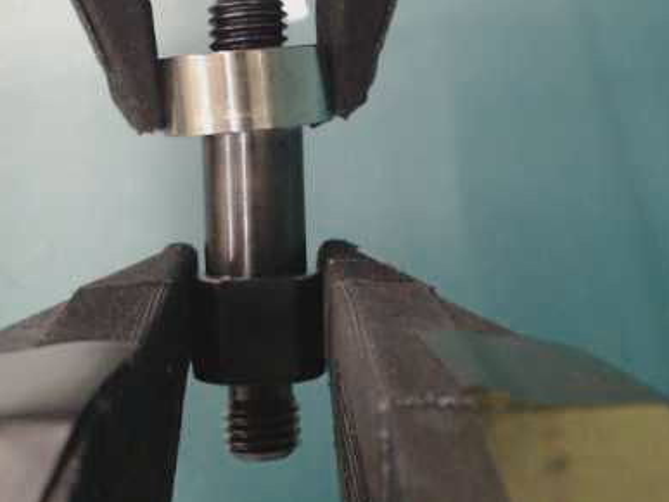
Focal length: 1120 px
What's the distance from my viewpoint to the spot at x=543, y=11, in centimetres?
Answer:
Roughly 28 cm.
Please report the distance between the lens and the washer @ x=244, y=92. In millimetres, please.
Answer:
I'd say 154 mm.
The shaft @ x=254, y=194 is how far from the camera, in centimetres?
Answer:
About 16 cm.
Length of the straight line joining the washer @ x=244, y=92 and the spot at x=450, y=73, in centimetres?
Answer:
Roughly 13 cm.
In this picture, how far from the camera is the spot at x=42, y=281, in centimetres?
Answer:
Roughly 25 cm from the viewpoint.
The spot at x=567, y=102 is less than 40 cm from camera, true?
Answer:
Yes
